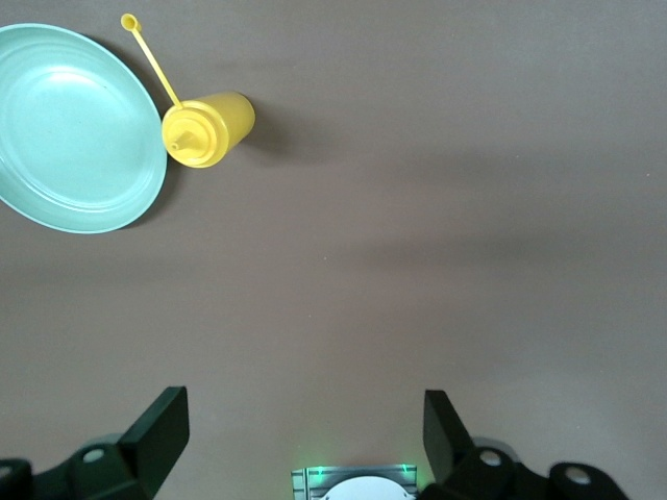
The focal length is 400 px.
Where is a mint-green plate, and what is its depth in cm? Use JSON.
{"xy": [84, 155], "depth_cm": 42.0}
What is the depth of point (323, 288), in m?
0.50
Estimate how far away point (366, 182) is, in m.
0.44
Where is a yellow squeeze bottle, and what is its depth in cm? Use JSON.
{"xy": [202, 127], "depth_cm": 27.4}
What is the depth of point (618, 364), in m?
0.56
